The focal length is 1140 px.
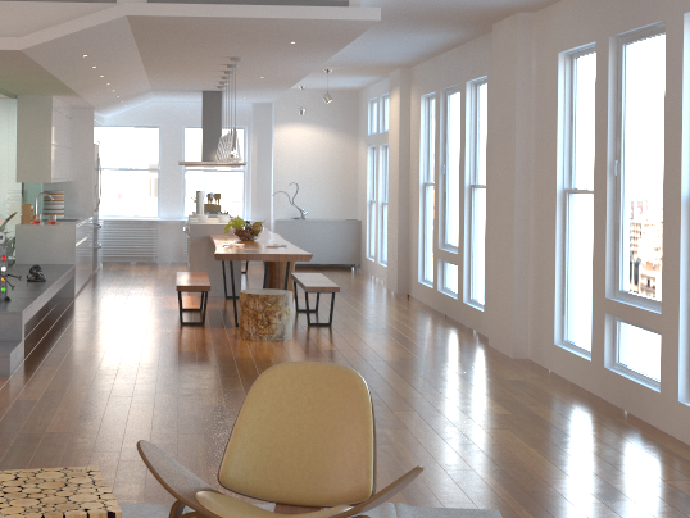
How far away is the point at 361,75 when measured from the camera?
47.9ft

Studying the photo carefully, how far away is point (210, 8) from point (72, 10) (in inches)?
39.1

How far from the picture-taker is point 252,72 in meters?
12.3

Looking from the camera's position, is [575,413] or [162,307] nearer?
[575,413]

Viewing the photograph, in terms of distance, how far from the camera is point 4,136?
1159cm

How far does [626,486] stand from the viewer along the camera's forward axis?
5501mm

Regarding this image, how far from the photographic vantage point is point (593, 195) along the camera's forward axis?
796cm

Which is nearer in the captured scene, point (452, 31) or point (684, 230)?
point (684, 230)

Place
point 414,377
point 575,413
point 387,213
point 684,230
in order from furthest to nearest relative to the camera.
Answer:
1. point 387,213
2. point 414,377
3. point 575,413
4. point 684,230

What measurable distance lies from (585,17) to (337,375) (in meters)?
4.53

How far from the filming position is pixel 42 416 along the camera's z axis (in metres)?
6.54

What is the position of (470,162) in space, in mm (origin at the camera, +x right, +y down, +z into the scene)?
(1196, -937, 11076)

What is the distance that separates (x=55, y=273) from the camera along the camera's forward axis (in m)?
11.4

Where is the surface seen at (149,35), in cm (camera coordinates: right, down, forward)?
(-156, -179, 894)

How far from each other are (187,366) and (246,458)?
4.40 meters

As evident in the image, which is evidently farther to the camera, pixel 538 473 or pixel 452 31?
pixel 452 31

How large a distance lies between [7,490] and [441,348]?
6.63 metres

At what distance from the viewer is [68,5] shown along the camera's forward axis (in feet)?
25.7

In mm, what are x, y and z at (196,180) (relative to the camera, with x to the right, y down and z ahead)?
(-2344, -1246, 17866)

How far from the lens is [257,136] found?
58.3ft

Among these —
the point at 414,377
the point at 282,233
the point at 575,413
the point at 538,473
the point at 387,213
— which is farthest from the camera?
the point at 282,233

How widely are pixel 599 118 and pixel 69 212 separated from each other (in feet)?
29.9

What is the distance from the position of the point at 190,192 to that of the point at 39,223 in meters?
5.22
